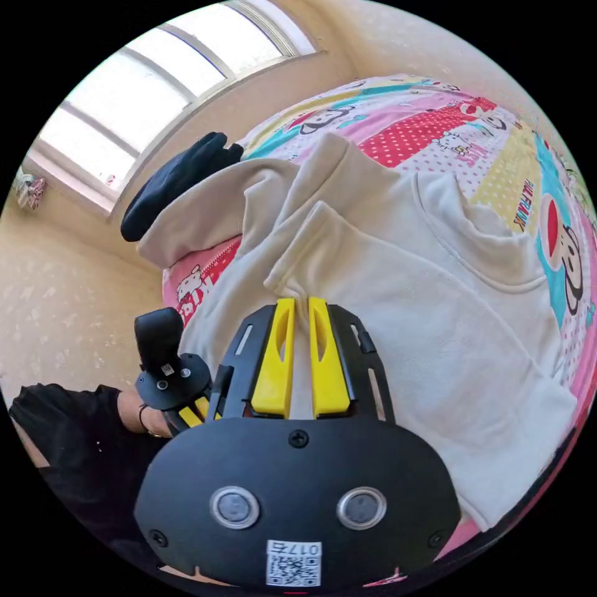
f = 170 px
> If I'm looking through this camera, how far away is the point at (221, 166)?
about 53.5 cm
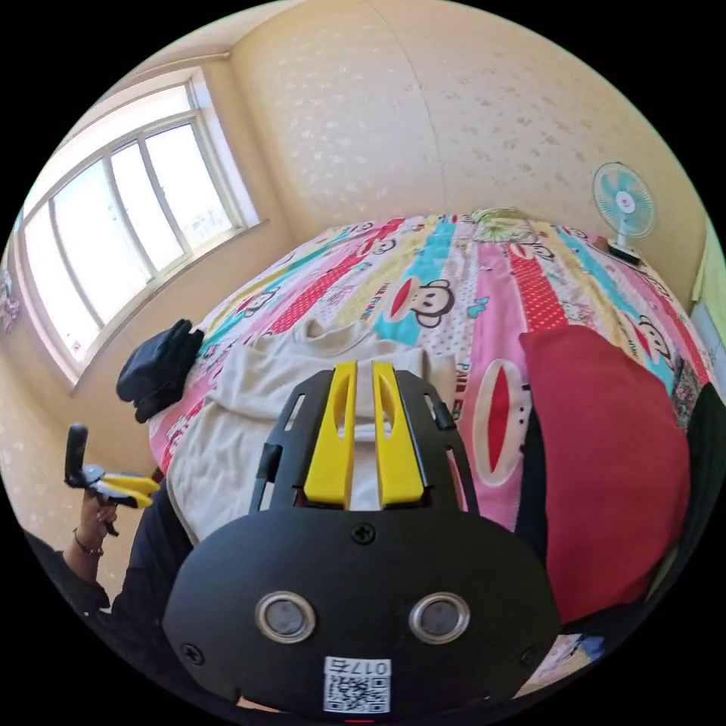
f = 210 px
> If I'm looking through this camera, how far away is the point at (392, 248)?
about 113.7 cm
